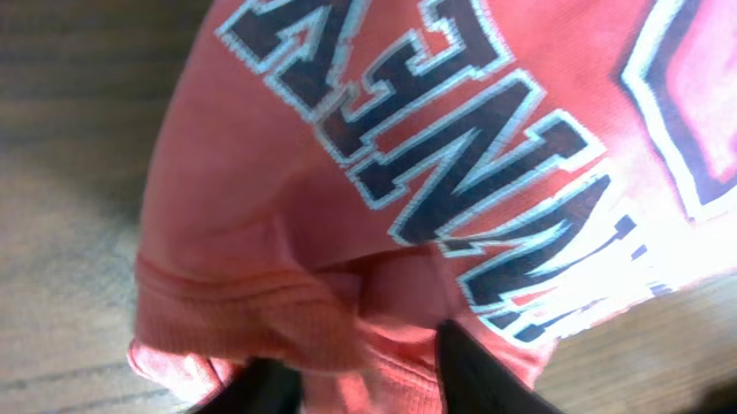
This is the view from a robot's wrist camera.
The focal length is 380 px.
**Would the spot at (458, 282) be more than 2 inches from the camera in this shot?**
Yes

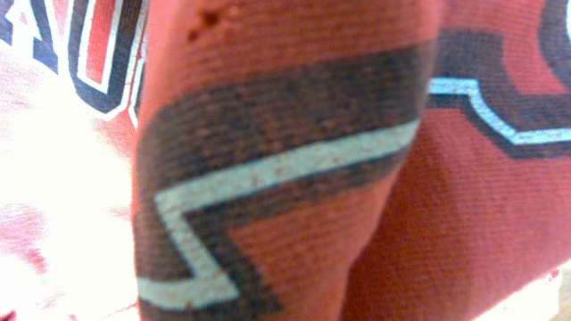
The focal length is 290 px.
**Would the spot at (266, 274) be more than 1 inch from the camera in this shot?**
Yes

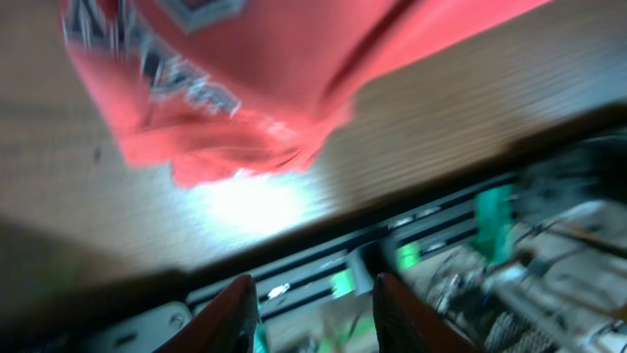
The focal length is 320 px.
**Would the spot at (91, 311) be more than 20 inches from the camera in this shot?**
No

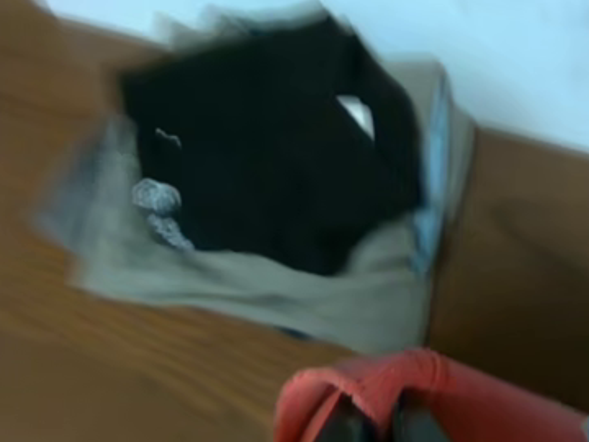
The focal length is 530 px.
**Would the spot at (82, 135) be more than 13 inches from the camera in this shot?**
Yes

